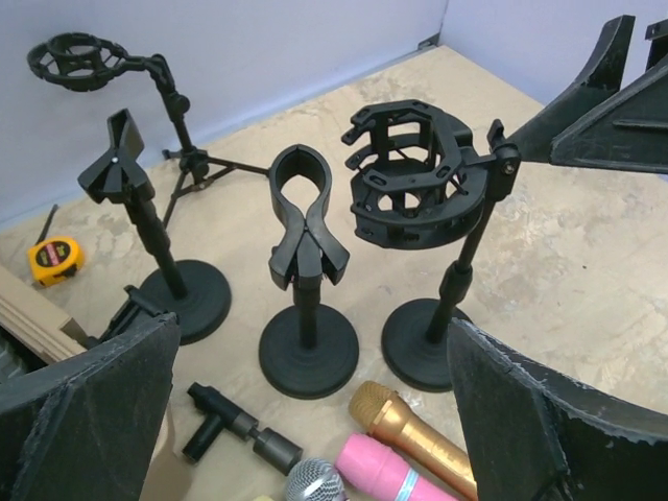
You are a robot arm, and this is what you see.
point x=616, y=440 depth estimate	2.4 in
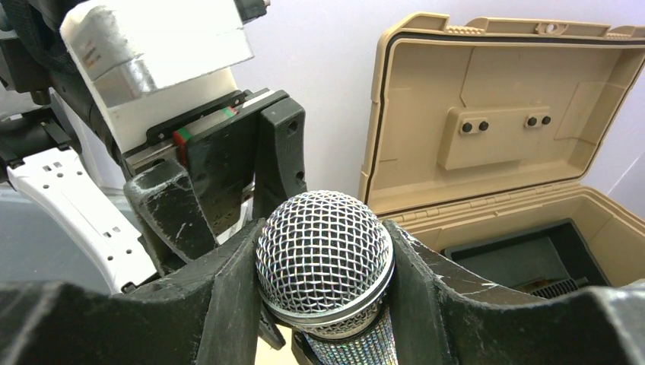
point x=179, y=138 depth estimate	5.5 in
